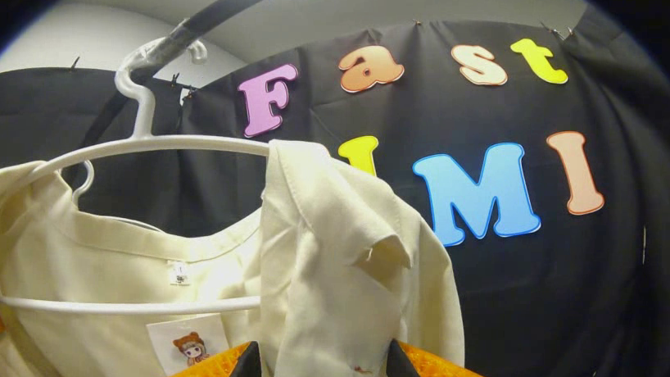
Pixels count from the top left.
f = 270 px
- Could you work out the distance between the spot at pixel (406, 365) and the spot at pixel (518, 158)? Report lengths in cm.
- 77.9 cm
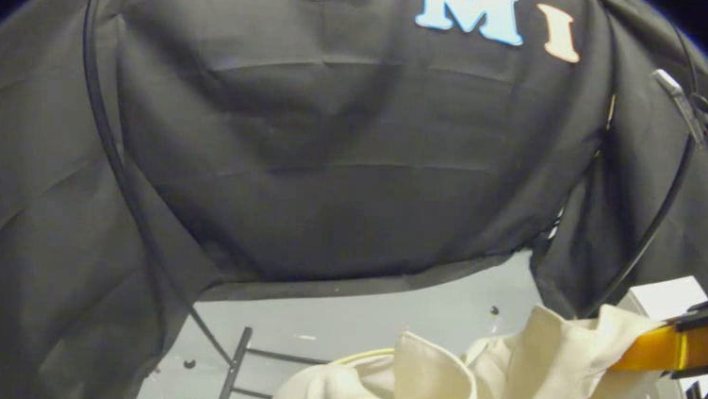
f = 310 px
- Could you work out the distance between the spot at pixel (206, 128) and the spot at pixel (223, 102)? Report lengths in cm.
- 5.5 cm
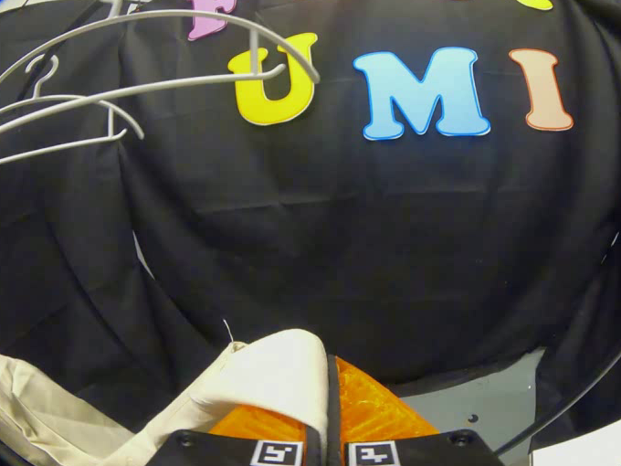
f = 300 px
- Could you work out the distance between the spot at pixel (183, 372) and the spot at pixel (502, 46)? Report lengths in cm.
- 185.2 cm
